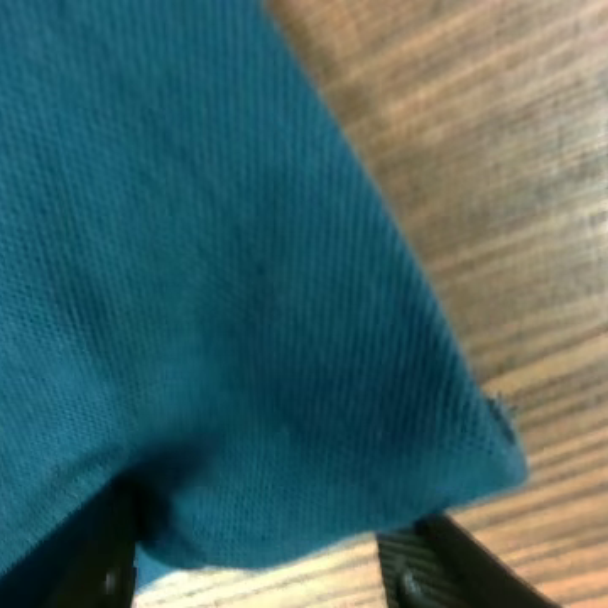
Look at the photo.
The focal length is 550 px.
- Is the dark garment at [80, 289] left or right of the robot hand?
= left
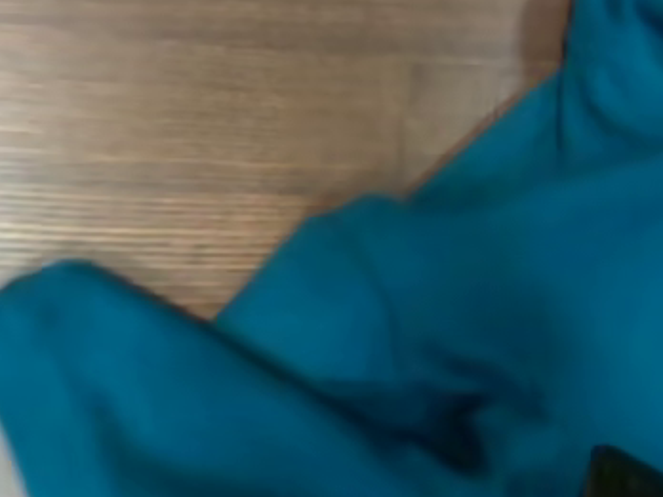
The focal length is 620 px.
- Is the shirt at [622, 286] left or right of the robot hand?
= right
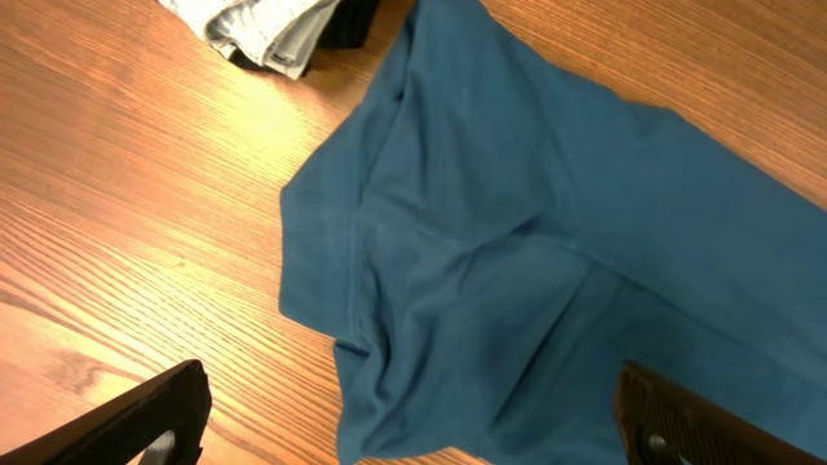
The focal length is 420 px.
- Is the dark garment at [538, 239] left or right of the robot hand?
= right
